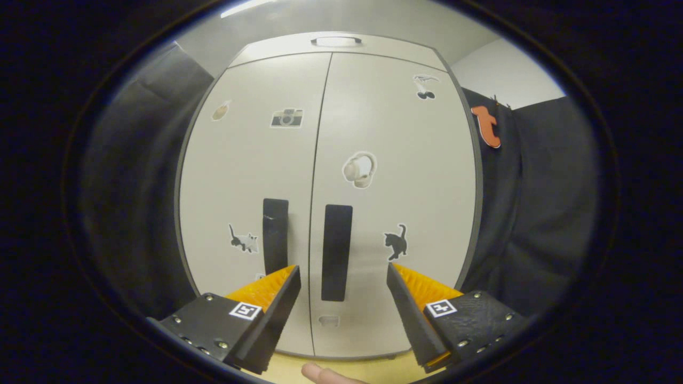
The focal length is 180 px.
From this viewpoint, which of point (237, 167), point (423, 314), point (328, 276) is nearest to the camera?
point (423, 314)

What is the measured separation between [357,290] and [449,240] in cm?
17.1

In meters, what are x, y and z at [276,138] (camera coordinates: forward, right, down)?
(0.218, -0.095, -0.092)

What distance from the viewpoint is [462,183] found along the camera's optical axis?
0.748 feet

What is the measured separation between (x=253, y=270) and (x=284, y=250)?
9.8 centimetres

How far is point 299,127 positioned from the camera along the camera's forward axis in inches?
8.67

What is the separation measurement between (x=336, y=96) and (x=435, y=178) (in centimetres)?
20.6

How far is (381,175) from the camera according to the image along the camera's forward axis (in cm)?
22.5

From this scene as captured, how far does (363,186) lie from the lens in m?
0.225

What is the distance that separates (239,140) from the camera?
214 millimetres

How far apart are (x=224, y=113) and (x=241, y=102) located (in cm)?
3.7

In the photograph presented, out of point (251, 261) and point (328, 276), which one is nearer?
point (328, 276)

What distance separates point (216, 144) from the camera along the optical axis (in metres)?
0.211

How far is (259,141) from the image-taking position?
216mm

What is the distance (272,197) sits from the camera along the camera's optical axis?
21.9 centimetres

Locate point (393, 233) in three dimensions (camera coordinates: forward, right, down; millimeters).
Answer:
(226, 71, 59)

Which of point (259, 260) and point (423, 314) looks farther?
point (259, 260)

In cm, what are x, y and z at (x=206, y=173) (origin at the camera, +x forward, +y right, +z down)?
(21.0, -22.1, -4.2)

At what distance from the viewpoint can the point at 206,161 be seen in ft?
0.688

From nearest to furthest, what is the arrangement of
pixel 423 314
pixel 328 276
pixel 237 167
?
pixel 423 314, pixel 328 276, pixel 237 167

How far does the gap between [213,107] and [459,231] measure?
1.656 feet

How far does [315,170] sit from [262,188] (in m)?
0.079

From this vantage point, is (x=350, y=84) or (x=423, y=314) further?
(x=350, y=84)
